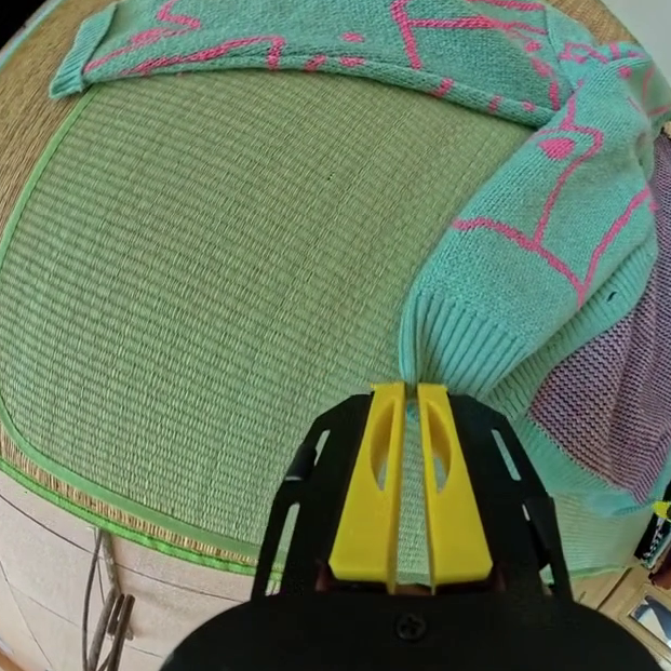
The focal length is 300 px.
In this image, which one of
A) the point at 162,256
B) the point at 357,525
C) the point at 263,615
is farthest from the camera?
the point at 162,256

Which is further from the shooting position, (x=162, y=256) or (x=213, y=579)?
(x=213, y=579)

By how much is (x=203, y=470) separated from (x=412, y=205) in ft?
0.686

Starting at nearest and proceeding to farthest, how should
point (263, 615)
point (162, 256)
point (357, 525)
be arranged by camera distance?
1. point (263, 615)
2. point (357, 525)
3. point (162, 256)

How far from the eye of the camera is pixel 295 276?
176 millimetres

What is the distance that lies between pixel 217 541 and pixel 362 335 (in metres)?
0.172

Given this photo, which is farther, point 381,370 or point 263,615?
point 381,370

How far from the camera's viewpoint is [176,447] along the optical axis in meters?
0.169

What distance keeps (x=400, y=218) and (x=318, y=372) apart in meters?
0.107

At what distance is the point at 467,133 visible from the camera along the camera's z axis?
185 mm

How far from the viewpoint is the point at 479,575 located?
0.047 m

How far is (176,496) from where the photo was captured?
0.556ft

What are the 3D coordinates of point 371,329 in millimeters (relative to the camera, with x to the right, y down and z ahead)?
(21, -4, 186)

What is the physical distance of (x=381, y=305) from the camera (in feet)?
0.609

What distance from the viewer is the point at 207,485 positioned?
0.567ft

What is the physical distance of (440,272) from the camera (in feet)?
0.568

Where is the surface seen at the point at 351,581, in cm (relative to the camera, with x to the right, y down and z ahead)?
(0.1, 5.4, 5.3)

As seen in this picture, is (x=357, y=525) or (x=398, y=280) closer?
(x=357, y=525)

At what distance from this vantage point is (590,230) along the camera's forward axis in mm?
166

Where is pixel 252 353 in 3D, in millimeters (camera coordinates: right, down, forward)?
(-48, 9, 175)

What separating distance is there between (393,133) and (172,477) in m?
0.256

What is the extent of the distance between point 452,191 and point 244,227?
13.3cm
